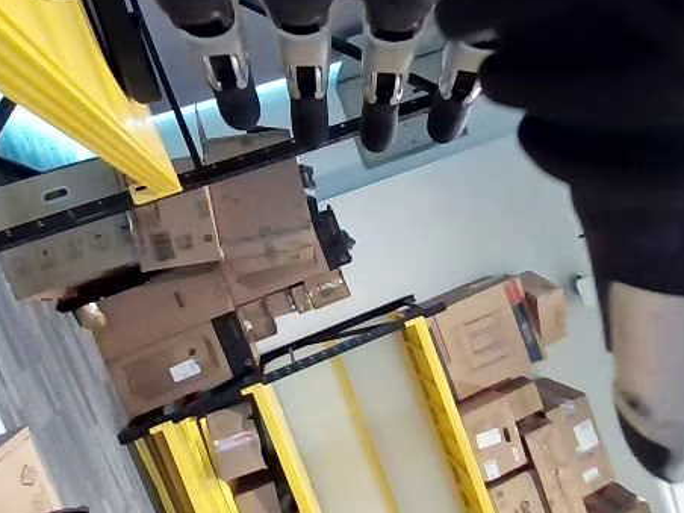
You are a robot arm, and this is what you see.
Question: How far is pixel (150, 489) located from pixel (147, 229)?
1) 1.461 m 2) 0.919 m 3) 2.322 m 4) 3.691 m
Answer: 2

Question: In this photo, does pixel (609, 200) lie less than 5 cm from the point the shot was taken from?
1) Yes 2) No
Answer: 2

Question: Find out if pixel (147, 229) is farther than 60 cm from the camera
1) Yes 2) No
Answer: 1

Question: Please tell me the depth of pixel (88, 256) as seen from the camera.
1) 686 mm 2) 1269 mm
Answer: 2

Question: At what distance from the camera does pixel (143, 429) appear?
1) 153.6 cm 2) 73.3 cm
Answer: 1

